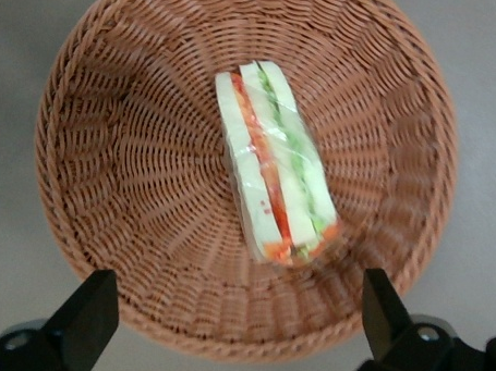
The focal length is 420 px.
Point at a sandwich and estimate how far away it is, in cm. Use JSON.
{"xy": [285, 200], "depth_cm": 22.6}
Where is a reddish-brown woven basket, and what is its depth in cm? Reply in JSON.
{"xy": [136, 195], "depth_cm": 33.6}
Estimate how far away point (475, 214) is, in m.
0.342
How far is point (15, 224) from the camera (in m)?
0.359
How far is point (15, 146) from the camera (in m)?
0.352
